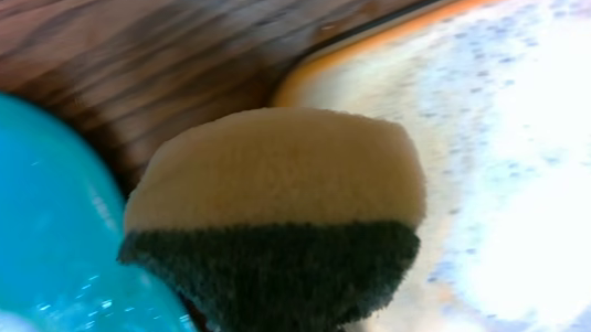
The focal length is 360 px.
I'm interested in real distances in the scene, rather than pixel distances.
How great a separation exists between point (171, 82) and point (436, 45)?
95 mm

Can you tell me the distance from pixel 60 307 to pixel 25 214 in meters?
0.04

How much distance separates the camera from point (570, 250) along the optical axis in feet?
0.55

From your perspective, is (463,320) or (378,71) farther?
(463,320)

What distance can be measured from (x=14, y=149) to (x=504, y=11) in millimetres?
180

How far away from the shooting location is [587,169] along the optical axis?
154 millimetres

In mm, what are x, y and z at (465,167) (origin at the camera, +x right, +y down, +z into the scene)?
(68, 0, 145)

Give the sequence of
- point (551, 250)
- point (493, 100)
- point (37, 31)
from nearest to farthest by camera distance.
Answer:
point (37, 31)
point (493, 100)
point (551, 250)

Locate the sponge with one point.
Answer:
(276, 220)

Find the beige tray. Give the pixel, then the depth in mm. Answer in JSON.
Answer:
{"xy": [507, 164], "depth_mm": 147}

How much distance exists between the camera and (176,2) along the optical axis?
120 mm

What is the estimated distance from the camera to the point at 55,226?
13.3 cm

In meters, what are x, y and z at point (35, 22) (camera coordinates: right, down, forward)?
(-0.087, -0.048, 0.115)

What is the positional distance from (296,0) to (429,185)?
0.285 ft

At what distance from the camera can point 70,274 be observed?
0.14 metres

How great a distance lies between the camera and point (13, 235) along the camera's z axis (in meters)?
0.13

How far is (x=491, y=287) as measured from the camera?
166 millimetres

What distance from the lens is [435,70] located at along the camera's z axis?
0.427 ft
